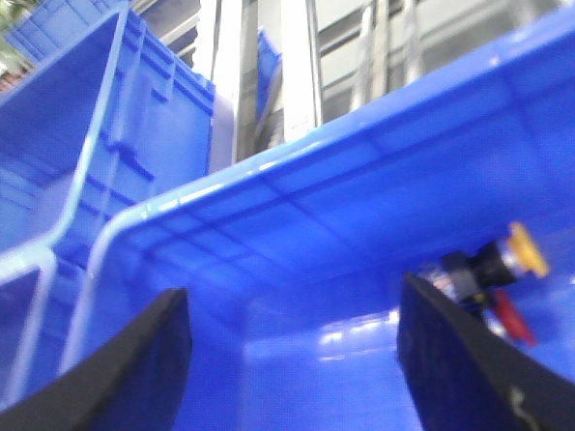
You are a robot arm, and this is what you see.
How far should you strafe to line up with the blue box @ (103,130), in cm? Roughly is fine. left: 17 centimetres
Determine the axial distance between the fingertips and the blue box @ (103,130). (in cm) Roughly is fine. 33 centimetres
